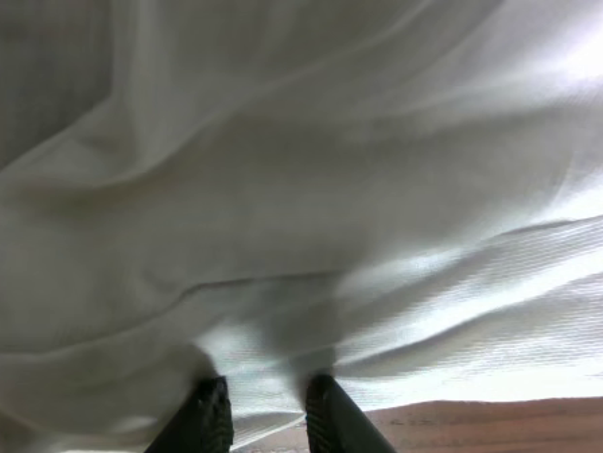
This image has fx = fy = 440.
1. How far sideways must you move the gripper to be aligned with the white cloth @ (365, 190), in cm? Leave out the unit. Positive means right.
1.8
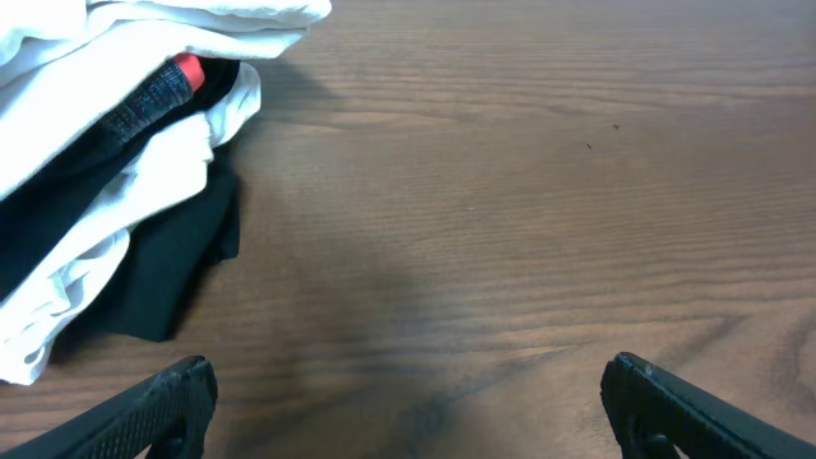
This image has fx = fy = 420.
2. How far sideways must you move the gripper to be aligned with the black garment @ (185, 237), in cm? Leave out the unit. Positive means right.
-10.6
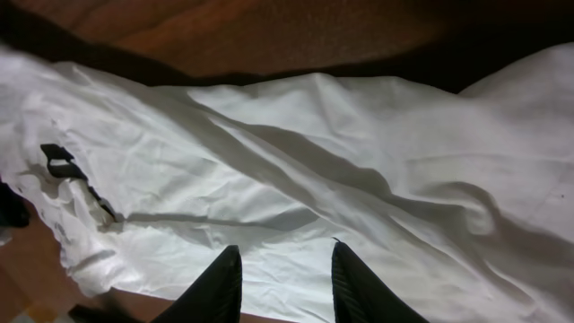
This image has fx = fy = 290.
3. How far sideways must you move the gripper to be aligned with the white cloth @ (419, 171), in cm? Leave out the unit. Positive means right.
7.7
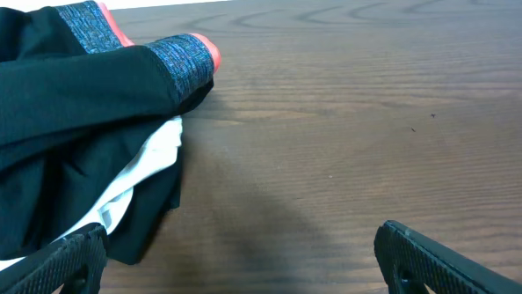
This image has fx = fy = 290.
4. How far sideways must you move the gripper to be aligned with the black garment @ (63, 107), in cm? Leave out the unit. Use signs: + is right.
-9.2
